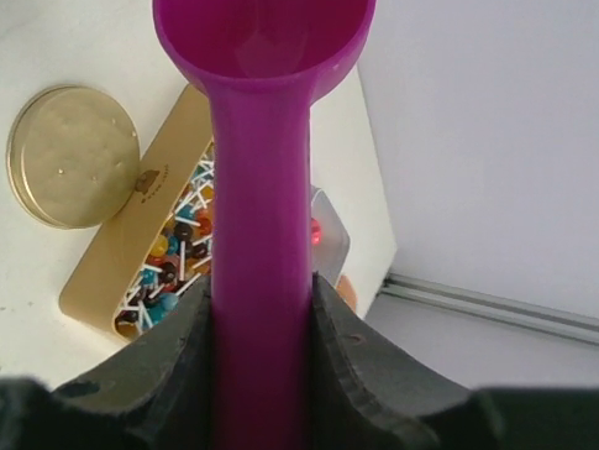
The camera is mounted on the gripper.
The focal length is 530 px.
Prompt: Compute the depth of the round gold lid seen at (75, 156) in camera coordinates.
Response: Its depth is about 30.2 cm.

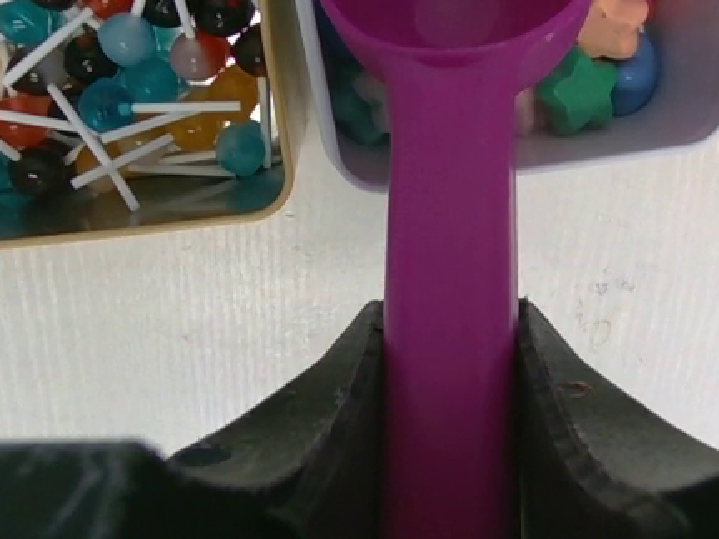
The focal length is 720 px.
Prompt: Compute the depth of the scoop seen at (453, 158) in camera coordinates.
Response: Its depth is about 12.0 cm.

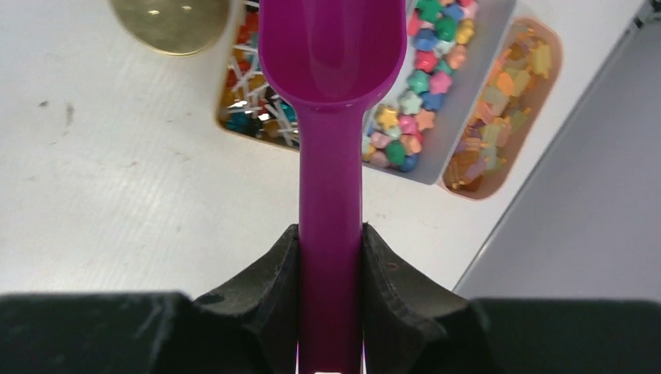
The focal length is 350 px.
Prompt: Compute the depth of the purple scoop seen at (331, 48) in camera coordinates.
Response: Its depth is about 12.7 cm.

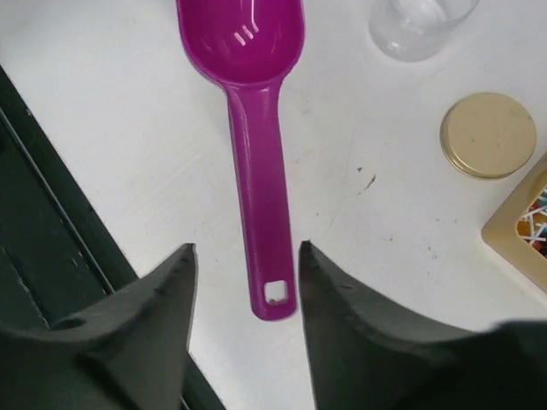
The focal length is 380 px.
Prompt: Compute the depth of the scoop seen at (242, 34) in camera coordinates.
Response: Its depth is about 17.2 cm.

